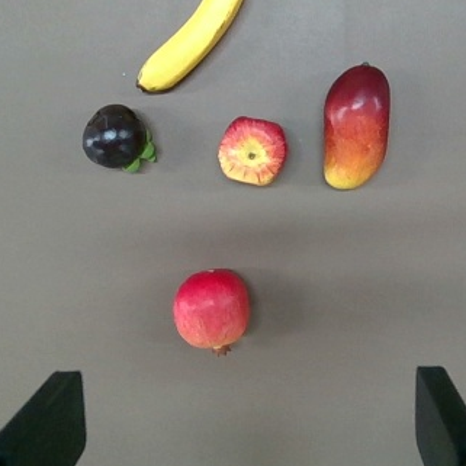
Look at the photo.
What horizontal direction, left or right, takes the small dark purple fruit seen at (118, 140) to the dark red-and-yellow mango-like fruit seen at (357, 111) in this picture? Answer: right
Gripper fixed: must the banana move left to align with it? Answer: no
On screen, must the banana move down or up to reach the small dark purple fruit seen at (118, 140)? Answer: down
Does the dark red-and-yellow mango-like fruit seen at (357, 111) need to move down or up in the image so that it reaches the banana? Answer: up
